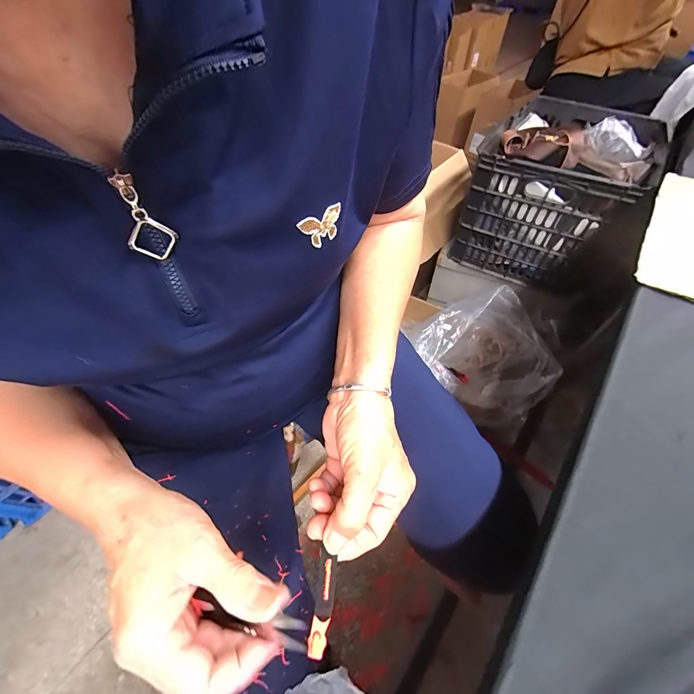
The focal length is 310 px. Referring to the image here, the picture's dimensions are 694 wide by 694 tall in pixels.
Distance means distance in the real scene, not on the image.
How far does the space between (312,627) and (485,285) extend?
2.927ft

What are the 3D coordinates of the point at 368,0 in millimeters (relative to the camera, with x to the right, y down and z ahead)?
(10, -155, 136)

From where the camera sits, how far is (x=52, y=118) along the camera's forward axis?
0.429 ft

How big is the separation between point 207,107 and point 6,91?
7.4 centimetres

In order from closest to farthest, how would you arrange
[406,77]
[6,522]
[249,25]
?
[249,25]
[406,77]
[6,522]

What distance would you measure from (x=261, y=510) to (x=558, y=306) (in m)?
0.80

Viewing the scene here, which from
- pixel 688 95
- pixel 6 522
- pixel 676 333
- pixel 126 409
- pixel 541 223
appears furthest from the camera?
pixel 6 522

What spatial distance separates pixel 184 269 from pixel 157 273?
0.01 metres

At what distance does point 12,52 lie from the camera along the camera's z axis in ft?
0.38

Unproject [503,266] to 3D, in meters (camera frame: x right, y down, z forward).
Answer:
(0.412, -0.210, 0.802)

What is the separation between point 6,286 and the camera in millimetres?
141

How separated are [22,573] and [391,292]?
1229 millimetres

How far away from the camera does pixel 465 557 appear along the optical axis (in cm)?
33.4

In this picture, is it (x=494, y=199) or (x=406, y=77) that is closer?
(x=406, y=77)

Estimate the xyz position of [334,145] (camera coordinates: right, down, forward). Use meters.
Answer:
(-0.007, -0.110, 0.167)

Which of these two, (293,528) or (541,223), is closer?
(293,528)

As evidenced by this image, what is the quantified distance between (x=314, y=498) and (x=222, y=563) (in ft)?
0.22

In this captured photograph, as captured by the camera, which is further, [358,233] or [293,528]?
[293,528]

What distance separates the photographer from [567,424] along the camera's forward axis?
76.9 cm

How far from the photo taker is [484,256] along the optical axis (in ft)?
2.65

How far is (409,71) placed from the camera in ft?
0.56

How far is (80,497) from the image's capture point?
19.7cm

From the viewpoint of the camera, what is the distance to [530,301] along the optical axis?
31.27 inches
